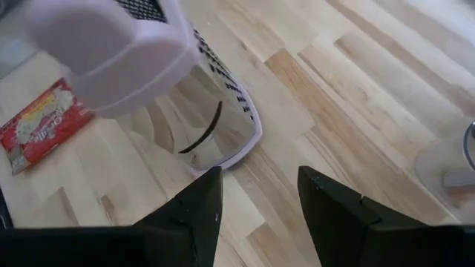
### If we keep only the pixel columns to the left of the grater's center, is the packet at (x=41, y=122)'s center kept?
yes

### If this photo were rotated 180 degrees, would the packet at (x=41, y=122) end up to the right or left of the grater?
right

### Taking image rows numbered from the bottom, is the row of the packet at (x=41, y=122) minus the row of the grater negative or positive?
negative

